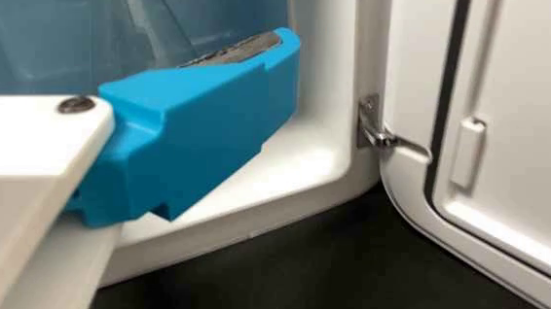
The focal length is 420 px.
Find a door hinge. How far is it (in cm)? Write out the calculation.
Pixel: (376, 136)
Edges: (378, 148), (379, 95)
Apparent size = sqrt((379 - 378)^2 + (148 - 95)^2) = 53 px
Real size ≈ 2.8 cm
Distance = focal length * real size / apparent size = 420 * 2.8 / 53 = 22.2 cm
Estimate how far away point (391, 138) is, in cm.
21.6
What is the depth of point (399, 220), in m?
0.249
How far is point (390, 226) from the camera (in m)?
0.245
